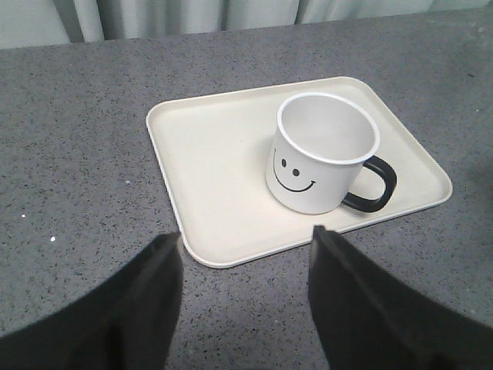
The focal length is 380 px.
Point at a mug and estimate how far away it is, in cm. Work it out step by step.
Position in the image: (327, 136)
Edge pixels: (331, 94), (331, 210)
Size in pixels = 210 − 94 = 116 px
Actual size ≈ 11.1 cm
Depth = focal length × actual size / size in pixels = 380 × 11.1 / 116 = 36.4 cm
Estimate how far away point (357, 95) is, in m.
0.517
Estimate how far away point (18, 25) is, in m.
0.469
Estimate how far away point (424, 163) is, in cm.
44.4
